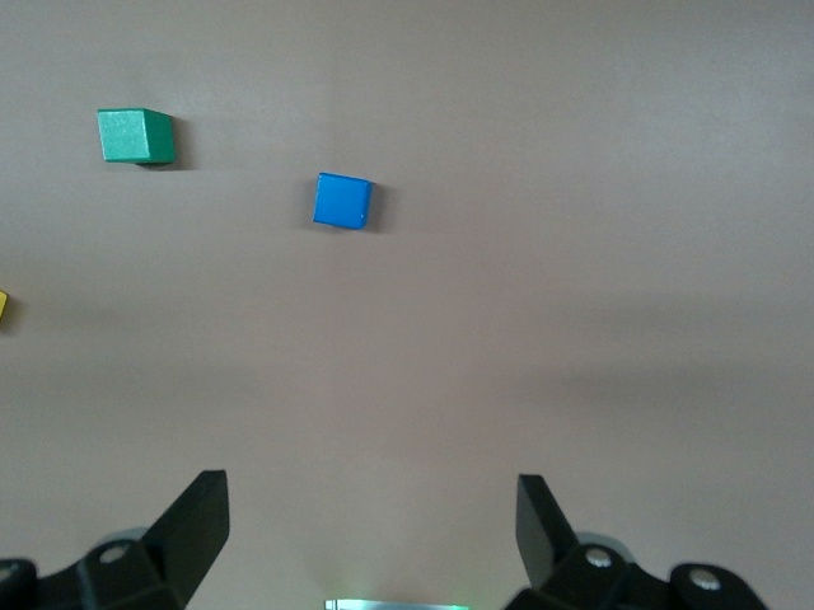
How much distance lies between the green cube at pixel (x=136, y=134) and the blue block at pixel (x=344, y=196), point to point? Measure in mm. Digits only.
211
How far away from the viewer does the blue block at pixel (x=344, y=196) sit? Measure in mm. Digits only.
481
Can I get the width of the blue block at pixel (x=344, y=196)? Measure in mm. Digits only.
52
